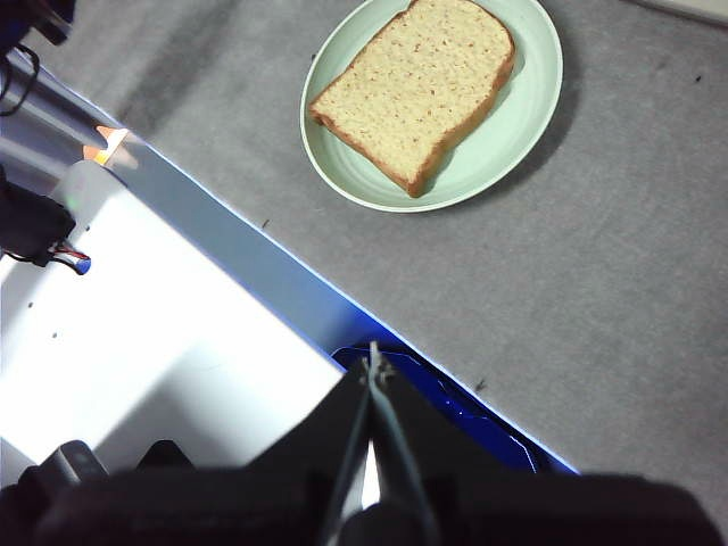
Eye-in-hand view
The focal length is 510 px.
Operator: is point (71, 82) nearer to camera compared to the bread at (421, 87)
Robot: no
